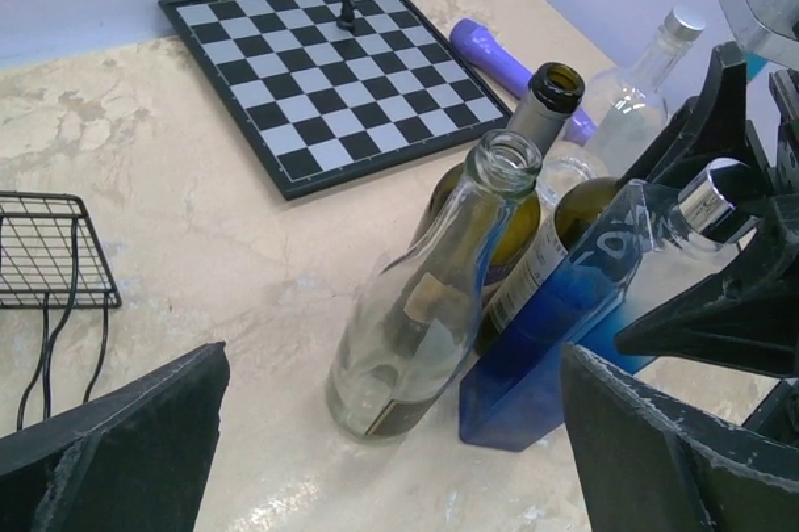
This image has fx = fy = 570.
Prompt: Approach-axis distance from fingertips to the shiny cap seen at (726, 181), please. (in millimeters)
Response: 106mm

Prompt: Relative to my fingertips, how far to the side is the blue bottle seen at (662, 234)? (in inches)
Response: right: 4.7in

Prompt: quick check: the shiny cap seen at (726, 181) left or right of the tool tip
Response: right

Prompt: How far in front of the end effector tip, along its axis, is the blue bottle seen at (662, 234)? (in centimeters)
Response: 10.0cm

